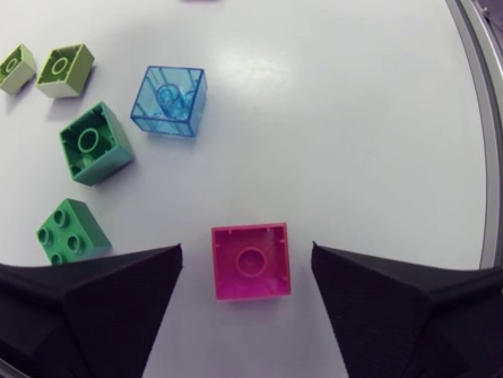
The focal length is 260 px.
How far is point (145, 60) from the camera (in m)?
0.15
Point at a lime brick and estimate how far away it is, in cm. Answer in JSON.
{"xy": [64, 68], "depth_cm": 12.3}
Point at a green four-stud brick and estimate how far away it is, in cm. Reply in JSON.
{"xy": [74, 231], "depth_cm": 10.7}
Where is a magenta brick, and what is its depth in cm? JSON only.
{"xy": [251, 272], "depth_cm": 10.5}
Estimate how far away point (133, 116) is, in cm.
11.4
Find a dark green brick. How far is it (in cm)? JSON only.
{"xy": [95, 143], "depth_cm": 11.3}
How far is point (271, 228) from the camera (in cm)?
10.7
